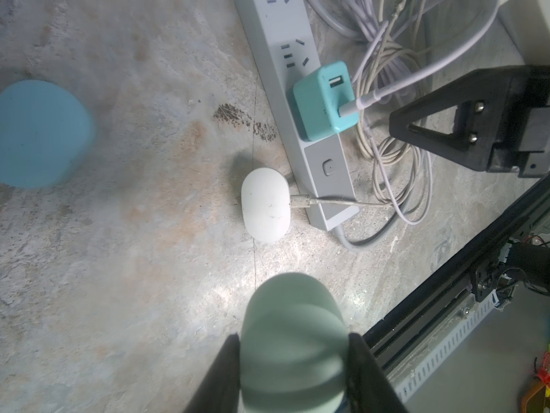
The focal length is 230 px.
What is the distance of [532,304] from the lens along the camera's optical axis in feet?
1.545

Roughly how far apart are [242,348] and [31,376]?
0.198 meters

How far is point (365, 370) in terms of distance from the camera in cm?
6.9

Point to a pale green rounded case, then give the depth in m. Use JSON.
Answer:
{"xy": [291, 307], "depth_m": 0.081}

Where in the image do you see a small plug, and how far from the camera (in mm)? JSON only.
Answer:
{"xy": [300, 201], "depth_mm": 208}

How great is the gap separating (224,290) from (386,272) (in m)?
0.208

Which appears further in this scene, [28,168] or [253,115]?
[253,115]

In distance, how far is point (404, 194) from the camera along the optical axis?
0.272m

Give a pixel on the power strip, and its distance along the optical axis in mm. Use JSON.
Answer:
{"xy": [322, 185], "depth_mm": 210}

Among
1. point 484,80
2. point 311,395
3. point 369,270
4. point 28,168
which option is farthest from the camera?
point 369,270

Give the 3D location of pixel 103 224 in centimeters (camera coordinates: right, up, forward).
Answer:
(-12.5, -1.3, 17.9)

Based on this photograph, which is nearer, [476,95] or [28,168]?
[28,168]

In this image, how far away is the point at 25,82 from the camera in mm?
141

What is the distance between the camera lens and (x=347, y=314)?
0.277 meters

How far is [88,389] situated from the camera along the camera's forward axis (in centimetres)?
18.7

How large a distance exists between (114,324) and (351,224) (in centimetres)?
23.9

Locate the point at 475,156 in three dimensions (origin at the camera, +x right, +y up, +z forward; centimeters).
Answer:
(16.3, 3.8, 17.7)

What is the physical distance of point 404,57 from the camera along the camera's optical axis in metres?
0.262

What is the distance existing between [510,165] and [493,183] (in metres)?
0.282

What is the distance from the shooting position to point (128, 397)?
198mm
